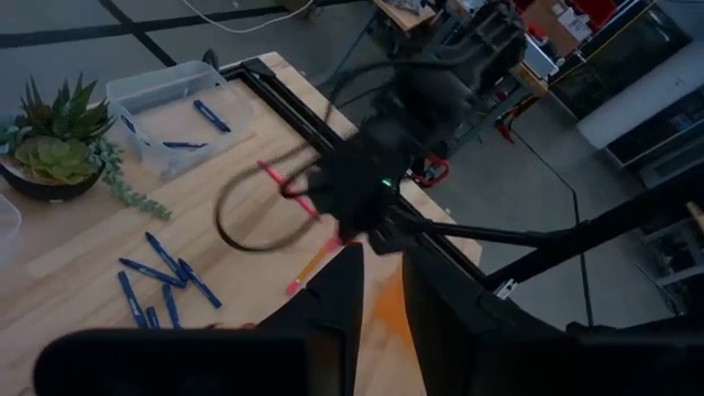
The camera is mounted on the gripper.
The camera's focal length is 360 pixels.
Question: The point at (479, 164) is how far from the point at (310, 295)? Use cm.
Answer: Around 369.7 cm

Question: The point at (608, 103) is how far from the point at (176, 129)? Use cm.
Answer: Around 657.5 cm

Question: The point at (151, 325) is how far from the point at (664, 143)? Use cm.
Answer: Around 707.4 cm

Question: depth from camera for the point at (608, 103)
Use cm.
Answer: Around 544.3 cm

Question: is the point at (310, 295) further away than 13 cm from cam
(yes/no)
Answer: No

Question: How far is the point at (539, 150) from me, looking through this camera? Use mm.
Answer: Around 4822 mm

